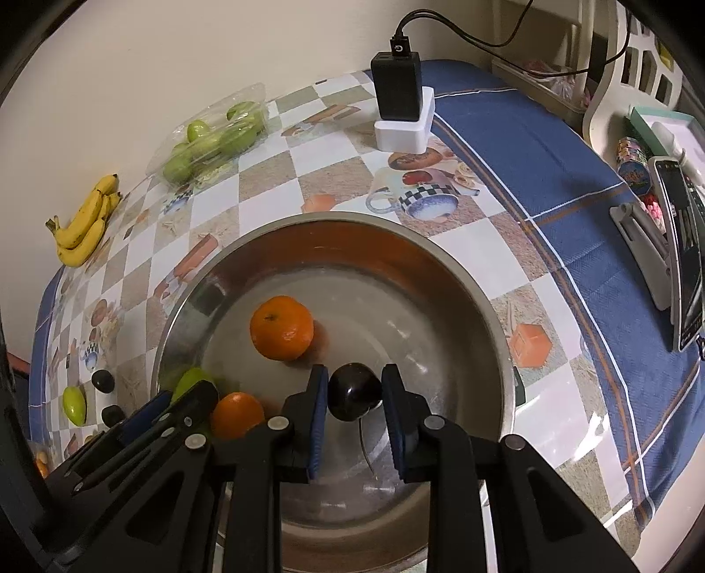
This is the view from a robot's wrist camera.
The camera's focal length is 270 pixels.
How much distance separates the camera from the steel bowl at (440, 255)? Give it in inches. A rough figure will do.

6

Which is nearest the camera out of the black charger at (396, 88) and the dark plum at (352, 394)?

dark plum

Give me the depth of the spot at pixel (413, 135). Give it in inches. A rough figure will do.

8

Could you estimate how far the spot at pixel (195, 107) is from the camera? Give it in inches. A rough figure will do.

12

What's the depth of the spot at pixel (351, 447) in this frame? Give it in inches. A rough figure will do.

6

